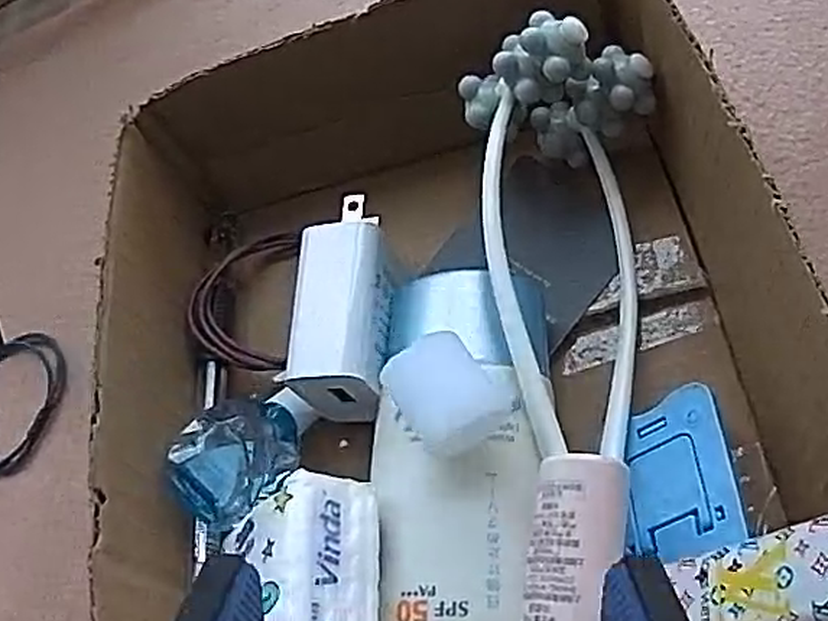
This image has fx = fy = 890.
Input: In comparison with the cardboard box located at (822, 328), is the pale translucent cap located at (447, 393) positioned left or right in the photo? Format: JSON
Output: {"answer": "left"}
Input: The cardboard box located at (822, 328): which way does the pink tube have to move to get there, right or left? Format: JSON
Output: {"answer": "right"}
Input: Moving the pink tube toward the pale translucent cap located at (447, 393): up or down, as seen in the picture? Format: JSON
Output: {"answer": "up"}
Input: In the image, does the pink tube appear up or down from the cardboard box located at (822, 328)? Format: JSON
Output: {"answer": "down"}
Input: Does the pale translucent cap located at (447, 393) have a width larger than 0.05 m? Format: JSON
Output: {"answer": false}
